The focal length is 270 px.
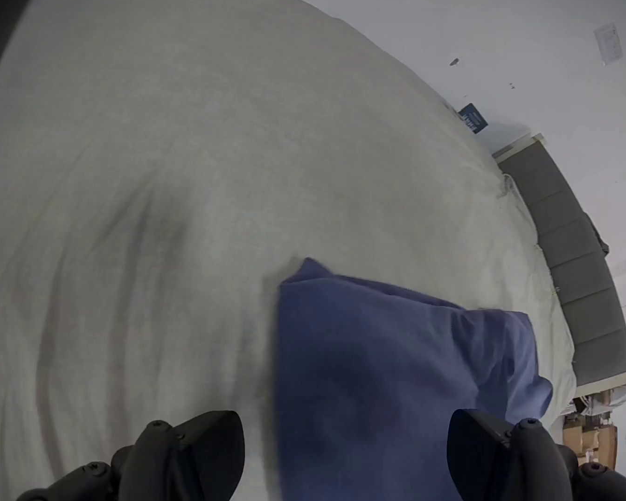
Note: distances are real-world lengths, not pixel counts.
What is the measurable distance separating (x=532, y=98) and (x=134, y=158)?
1.475 meters

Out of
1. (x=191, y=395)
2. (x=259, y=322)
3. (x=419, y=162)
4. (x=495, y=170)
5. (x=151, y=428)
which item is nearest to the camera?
(x=151, y=428)

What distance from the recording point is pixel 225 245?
12.8 centimetres

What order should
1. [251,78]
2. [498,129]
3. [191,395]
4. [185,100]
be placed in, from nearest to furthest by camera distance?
[191,395] → [185,100] → [251,78] → [498,129]

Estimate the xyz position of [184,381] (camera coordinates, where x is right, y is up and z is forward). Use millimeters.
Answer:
(-53, -50, 90)

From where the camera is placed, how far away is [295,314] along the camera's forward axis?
131 millimetres

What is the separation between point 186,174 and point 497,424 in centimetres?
17.8

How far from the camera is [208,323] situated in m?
0.107

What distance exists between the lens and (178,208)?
12.1cm

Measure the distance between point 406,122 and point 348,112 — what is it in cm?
17.3

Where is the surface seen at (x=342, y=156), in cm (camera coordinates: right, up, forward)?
(2.4, 8.2, 22.3)

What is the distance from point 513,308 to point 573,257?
69.3cm

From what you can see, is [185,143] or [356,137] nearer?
[185,143]

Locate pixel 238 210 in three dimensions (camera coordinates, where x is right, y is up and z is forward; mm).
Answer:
(-40, 22, 141)

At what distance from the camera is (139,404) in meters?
0.075

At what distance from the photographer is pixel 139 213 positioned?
10.8cm

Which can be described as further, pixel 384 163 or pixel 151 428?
pixel 384 163

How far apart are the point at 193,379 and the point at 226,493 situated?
46 millimetres

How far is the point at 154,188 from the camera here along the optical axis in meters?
0.117

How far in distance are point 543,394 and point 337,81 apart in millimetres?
504

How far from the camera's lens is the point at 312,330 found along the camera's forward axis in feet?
0.431

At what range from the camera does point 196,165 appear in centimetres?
13.6

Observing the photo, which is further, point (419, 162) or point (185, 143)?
point (419, 162)
